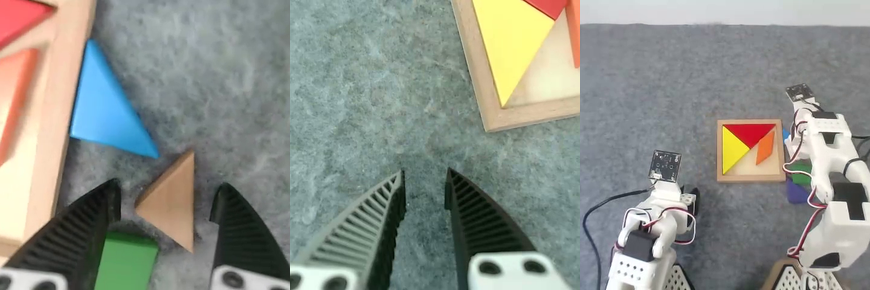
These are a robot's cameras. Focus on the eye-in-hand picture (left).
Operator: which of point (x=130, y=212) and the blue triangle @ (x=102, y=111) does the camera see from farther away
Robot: point (x=130, y=212)
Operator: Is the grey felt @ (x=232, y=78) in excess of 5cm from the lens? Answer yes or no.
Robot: yes
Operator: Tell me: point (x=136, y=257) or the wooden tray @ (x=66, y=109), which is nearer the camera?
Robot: the wooden tray @ (x=66, y=109)
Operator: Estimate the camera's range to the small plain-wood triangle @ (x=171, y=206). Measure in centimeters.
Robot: 11.0cm
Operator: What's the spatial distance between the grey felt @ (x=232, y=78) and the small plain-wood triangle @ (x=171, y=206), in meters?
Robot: 0.055m
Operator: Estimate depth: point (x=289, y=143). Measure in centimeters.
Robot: 11.1cm
